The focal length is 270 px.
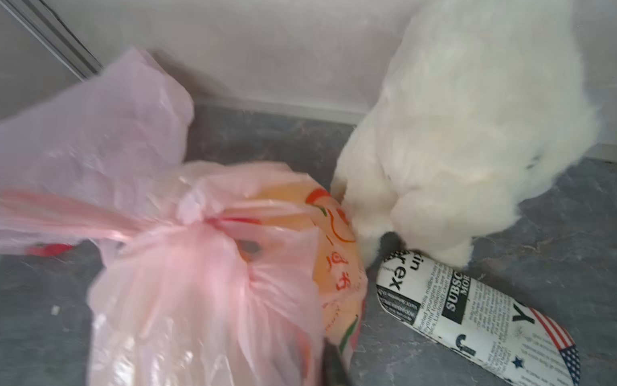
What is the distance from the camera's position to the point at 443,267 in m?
0.25

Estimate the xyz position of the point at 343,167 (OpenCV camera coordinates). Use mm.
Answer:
(34, -24, 269)

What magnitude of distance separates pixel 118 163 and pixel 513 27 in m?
0.39

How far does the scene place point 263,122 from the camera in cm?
40.9

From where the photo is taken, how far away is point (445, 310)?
0.22 metres

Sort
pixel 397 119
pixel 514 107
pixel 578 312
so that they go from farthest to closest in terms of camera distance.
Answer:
pixel 578 312 > pixel 397 119 > pixel 514 107

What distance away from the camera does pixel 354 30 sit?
0.30m

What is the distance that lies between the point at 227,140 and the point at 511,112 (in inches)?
14.35

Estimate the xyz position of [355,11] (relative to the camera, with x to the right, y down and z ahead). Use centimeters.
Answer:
(4.8, -17.4, 28.3)

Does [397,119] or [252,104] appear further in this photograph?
[252,104]

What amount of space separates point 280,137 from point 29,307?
1.256 feet

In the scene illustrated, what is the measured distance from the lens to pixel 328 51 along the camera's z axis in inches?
13.05

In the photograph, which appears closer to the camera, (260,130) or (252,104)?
(260,130)

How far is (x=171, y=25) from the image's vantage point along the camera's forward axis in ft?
1.25

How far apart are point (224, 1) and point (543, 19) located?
0.33 m

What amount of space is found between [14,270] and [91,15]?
14.31 inches

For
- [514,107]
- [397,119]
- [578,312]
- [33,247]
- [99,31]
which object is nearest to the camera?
[514,107]

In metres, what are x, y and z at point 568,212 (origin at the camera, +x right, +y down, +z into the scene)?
(0.269, 0.020, 0.275)

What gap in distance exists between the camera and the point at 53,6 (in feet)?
1.43

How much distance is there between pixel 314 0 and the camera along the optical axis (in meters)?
0.29

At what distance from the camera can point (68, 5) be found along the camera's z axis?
16.64 inches

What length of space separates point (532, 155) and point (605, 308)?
240 mm

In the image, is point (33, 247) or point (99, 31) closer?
point (33, 247)
